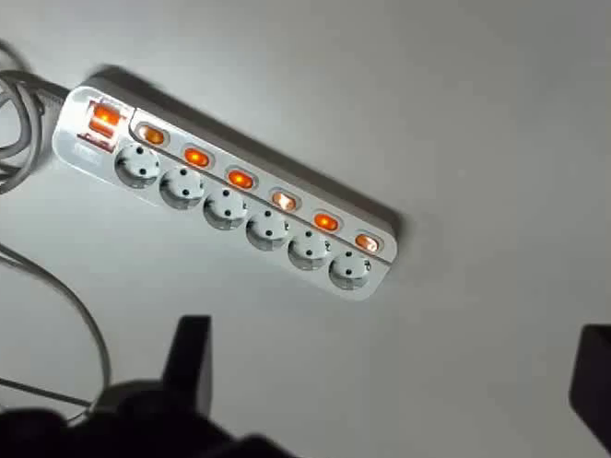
### From this vantage point, how far off is pixel (123, 251)?
[A] 26 in [B] 13 in [C] 51 in [D] 100 in
A

### depth of pixel (576, 398)
[A] 6 in [B] 3 in [C] 14 in [D] 1 in
A

### Check whether the distance from the camera to pixel (240, 159) is below 40 in.
[A] Yes [B] No
A

